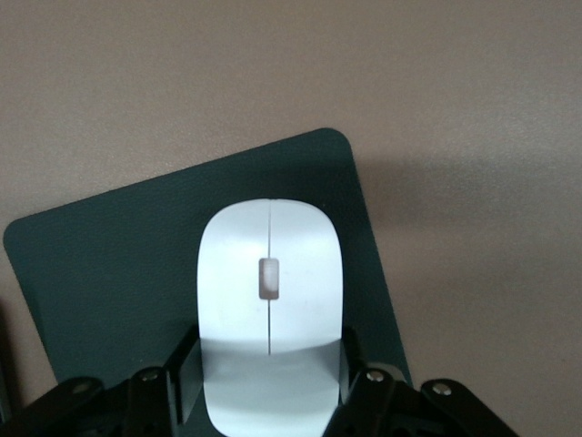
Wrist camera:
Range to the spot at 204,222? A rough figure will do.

16 centimetres

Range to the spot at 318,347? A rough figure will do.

15 centimetres

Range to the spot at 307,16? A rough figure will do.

15 centimetres

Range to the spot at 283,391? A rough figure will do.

15 centimetres

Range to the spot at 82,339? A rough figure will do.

16 centimetres

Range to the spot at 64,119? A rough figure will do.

15 centimetres

